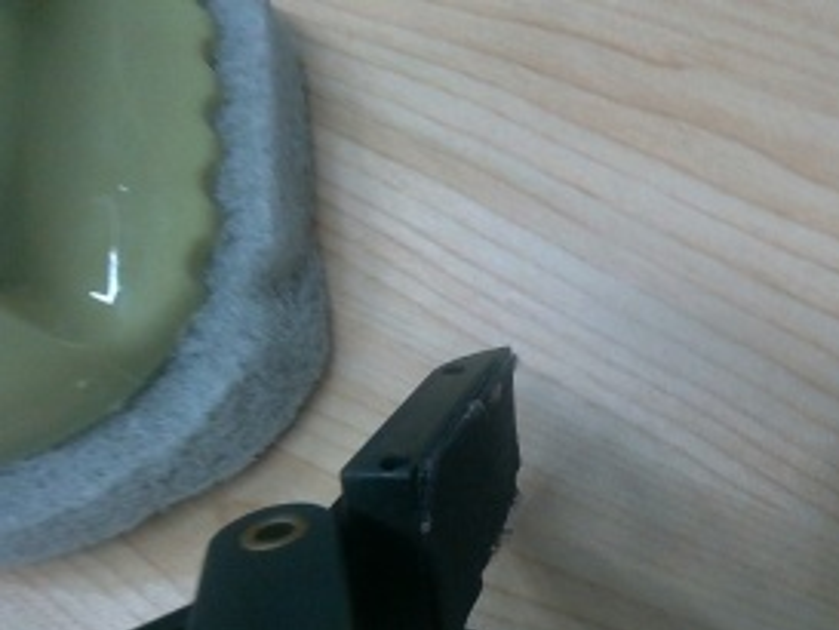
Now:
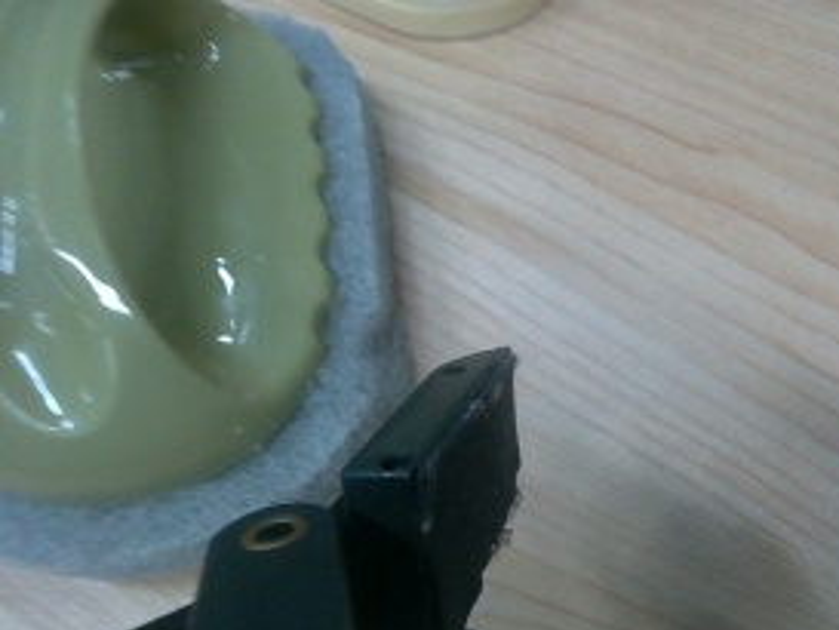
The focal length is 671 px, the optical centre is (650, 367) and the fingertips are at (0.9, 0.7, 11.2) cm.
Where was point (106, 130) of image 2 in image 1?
out of view
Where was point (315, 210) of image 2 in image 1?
[201, 137]
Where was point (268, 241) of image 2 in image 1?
[137, 169]
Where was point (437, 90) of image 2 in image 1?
[370, 19]
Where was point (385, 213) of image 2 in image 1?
[303, 149]
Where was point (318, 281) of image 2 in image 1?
[198, 214]
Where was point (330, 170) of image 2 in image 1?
[224, 95]
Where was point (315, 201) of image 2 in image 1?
[202, 127]
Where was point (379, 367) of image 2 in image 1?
[275, 312]
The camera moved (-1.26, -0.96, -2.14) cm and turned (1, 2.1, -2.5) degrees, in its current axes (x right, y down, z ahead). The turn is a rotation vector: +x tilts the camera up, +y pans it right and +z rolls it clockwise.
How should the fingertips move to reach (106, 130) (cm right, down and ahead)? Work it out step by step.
Same point in image 1: out of view, so can't triangulate
Depth by eye ≈ 10.8 cm
Right of the camera ≈ -8.9 cm
Down from the camera ≈ -3.9 cm
From the fingertips = (right, down, depth) - fingertips = (-8.9, -3.9, 10.8) - (0.9, 0.7, 11.2) = (-9.8, -4.6, -0.4) cm
Between the fingers? no
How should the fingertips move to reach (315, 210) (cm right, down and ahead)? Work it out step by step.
Same point in image 1: (201, 137)
Lens distortion: small
Without the rotation = (201, 137) rotated by (-1, -2.1, 2.5) degrees = (178, 124)
Shift in x = 178 - 315 = -137 px
Pixels from centre = 178 - 650 = -472 px
Depth = (focal length · move right - pixels from centre · move ahead) / shift = (671 · (-1.26) - (-472) · (-2.14)) / (-137) = (-845.46 - 1010.08) / (-137) = -1855.54 / (-137) = 13.5 cm
Right of the camera = (x - centre x) · depth / focal length = (315 - 650) · 13.5 / 671 = -6.7 cm
Down from the camera = (y - centre y) · depth / focal length = (210 - 367) · 13.5 / 671 = -3.2 cm
From the fingertips = (right, down, depth) - fingertips = (-6.7, -3.2, 13.5) - (0.9, 0.7, 11.2) = (-7.6, -3.9, 2.3) cm
Between the fingers? no
